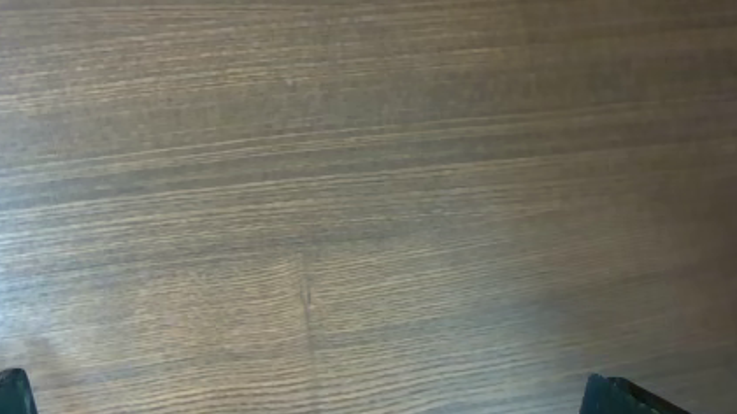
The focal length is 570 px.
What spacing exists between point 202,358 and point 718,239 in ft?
1.09

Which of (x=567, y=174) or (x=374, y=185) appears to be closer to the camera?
(x=374, y=185)

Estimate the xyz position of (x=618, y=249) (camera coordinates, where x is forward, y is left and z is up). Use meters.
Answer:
(0.372, -0.156, -0.027)

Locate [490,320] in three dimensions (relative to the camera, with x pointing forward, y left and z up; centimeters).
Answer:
(34.8, -7.2, -6.7)

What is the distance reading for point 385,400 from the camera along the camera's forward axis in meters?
0.33

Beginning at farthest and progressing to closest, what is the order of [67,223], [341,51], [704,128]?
[704,128], [341,51], [67,223]

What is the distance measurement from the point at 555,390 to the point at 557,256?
0.260 feet

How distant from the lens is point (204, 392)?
1.012ft

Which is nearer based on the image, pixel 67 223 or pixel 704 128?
pixel 67 223

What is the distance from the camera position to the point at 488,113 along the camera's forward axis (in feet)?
1.21

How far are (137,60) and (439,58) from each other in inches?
7.38

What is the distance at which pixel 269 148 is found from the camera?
1.103ft

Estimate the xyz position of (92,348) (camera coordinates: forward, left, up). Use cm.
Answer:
(30.0, 15.1, -7.7)

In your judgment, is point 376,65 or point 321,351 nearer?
point 321,351

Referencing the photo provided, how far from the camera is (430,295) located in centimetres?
34.3

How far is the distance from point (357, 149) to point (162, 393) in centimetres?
17.8

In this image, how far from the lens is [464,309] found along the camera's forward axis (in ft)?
1.13

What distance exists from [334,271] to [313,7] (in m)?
0.17

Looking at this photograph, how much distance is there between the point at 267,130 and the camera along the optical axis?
338 millimetres

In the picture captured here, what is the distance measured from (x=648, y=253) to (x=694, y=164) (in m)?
0.07

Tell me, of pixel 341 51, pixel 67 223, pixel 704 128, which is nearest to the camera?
pixel 67 223

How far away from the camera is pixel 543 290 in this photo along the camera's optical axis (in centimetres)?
35.8

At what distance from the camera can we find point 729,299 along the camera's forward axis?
1.253 feet
